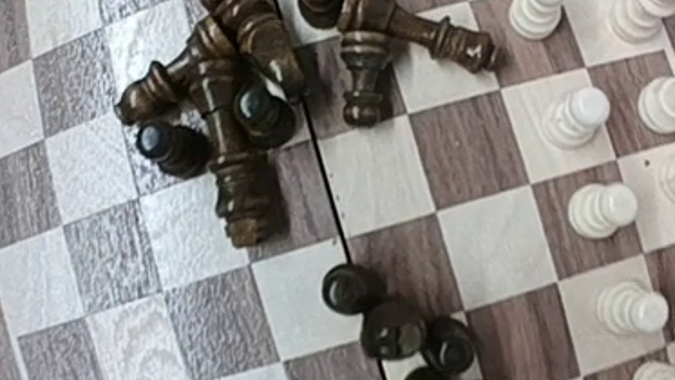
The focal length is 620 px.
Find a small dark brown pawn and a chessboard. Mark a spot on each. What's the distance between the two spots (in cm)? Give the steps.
Small dark brown pawn: pixel (351, 286), depth ≈ 16.0 cm
Chessboard: pixel (114, 313), depth ≈ 18.4 cm
Difference across the image ≈ 7.8 cm
Depth difference = 18.4 - 16.0 = 2.4 cm
Straight-line distance = √(difference across the image² + depth difference²) = √(7.8² + 2.4²) = 8.2 cm
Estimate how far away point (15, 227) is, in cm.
18.5
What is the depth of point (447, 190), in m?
0.18
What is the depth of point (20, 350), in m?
0.18
